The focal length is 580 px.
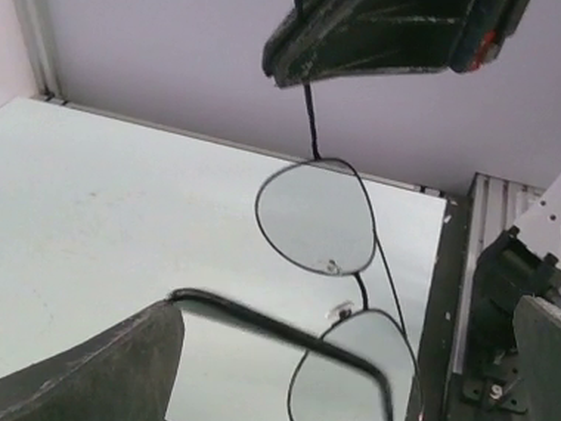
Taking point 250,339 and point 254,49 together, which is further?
point 254,49

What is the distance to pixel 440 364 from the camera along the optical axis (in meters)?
0.617

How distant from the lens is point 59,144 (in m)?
0.892

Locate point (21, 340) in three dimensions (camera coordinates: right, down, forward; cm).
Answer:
(-26.7, 13.6, 62.9)

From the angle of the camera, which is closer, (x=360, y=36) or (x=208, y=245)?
(x=360, y=36)

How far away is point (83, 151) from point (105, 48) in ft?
0.626

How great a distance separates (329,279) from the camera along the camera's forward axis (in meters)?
0.705

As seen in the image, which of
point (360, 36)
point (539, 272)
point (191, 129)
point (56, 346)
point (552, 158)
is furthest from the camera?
point (191, 129)

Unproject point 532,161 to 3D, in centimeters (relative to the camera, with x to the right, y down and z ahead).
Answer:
(37.8, -7.4, 83.0)

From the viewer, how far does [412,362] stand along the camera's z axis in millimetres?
617

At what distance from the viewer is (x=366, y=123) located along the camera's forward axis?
88.5cm

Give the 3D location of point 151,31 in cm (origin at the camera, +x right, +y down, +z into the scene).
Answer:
(-19.3, -27.1, 91.7)

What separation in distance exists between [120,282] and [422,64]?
1.748 feet

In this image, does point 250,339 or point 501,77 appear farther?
point 501,77

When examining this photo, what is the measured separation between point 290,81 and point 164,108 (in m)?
0.805

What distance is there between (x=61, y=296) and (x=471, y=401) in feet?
1.523

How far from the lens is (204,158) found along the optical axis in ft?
2.886

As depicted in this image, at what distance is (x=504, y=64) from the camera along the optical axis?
2.482 ft

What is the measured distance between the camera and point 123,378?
115 mm

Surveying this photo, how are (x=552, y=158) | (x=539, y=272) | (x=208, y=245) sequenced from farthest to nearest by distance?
(x=552, y=158) > (x=208, y=245) > (x=539, y=272)

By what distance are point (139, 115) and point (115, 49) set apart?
0.115 metres

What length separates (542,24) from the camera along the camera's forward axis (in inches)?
27.83

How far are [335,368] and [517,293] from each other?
0.206m
